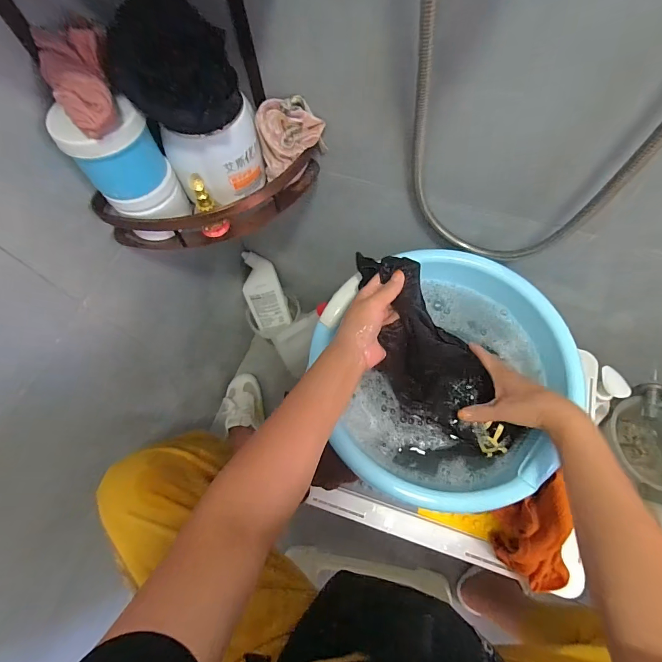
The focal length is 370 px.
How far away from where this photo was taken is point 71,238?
0.448 meters

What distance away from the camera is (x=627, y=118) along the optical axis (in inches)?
13.69

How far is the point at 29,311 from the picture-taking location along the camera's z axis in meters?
0.437

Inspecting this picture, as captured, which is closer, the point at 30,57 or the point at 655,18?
the point at 655,18

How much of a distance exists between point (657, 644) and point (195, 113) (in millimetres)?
603

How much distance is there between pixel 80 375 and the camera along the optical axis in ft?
1.727

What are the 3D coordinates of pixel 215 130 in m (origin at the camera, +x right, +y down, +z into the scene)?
(-0.127, -0.220, 0.404)

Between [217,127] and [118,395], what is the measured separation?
18.31 inches

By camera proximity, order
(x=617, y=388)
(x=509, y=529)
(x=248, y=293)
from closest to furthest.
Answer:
(x=509, y=529)
(x=617, y=388)
(x=248, y=293)

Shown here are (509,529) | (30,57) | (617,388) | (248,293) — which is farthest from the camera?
(248,293)

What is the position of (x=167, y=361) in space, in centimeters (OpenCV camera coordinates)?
(-33.2, 6.3, 74.9)

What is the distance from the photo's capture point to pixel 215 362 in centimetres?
91.4

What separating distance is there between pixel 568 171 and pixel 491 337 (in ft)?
0.771

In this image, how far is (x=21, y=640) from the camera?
1.783 ft

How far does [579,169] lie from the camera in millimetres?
405

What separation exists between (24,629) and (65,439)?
29.3 cm

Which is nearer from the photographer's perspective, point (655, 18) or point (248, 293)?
point (655, 18)

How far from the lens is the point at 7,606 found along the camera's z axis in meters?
0.515

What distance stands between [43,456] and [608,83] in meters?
0.778

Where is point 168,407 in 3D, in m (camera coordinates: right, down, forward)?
(-0.343, 0.161, 0.776)

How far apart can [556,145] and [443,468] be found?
404 millimetres

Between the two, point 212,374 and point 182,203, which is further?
point 212,374

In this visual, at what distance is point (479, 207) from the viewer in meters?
0.495
